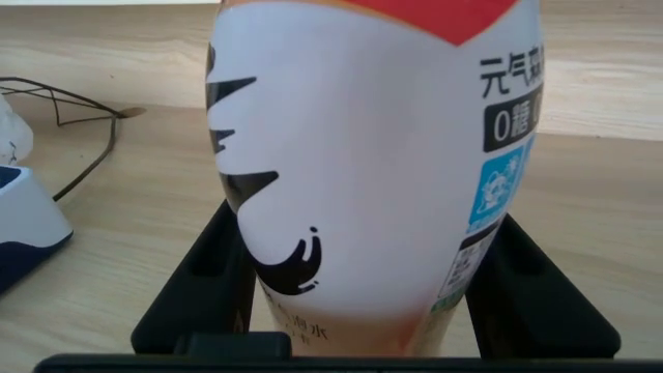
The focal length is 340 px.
1. Distance to the spot at (99, 98) exceeds distance to the bottle at (362, 155) by how much, in millimeters? Tell me briefly.
504 millimetres more distance.
2. How far off is the spot at (318, 239) from whoever took this picture, in millimeters? Tell me briefly.
67 millimetres from the camera.
3. From where this photo was taken, how far away is the spot at (35, 199), in millimeters? Tell me briefly.
About 257 millimetres from the camera.
4. Which is the more distant of the spot at (65, 54) and the spot at (282, 276)? Tell me briefly.
Looks like the spot at (65, 54).
5. I need to know: is the spot at (594, 324) over 110 millimetres from the camera?
Nope
6. what depth is the spot at (172, 297) at
Give it in millimeters. Tell me briefly.
It's about 75 millimetres away.
